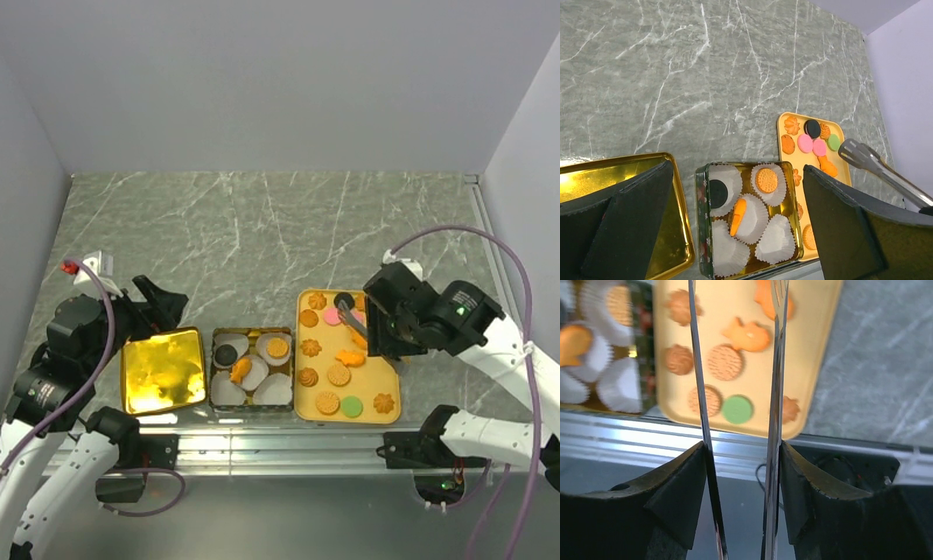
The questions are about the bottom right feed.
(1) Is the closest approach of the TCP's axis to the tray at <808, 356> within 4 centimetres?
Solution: no
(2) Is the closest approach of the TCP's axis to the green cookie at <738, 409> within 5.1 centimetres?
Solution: no
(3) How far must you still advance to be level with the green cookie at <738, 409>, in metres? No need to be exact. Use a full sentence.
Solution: The approach-axis offset between the TCP and the green cookie at <738, 409> is 0.15 metres.
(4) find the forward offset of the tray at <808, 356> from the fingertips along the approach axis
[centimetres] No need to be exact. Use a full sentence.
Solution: The remaining forward travel before the fingers are even with the tray at <808, 356> is 18 centimetres.
